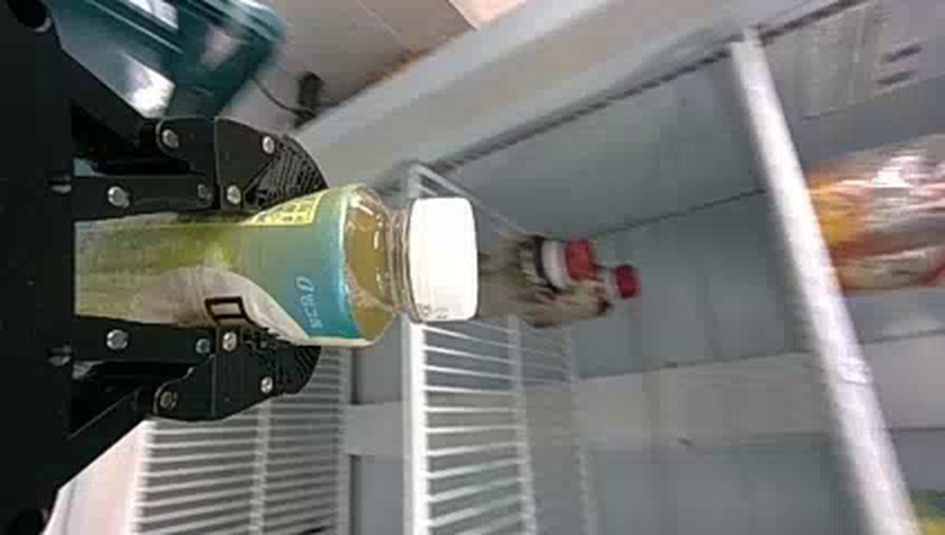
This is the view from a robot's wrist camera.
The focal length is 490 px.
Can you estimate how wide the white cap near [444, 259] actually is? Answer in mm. 21 mm
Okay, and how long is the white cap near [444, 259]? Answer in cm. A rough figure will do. 4 cm
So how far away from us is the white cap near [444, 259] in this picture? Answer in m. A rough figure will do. 0.14 m
